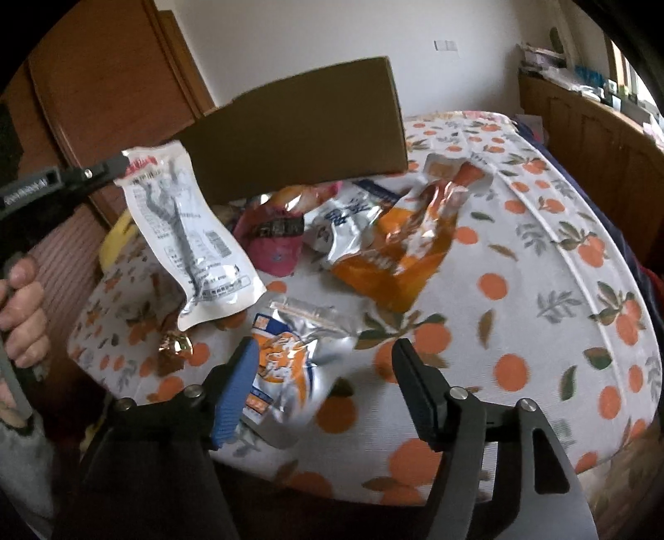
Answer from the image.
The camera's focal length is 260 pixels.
The orange-print cloth at [539, 290] lies at roughly 11.7 cm from the camera.
The depth of the spot at [408, 79] is 140.6 cm.
Weighing the spot at [473, 398] against the orange bag at [402, 253] for camera distance, the nearer is the spot at [473, 398].
The z-distance from the camera to the pink bag at [273, 241] is 20.0 cm.
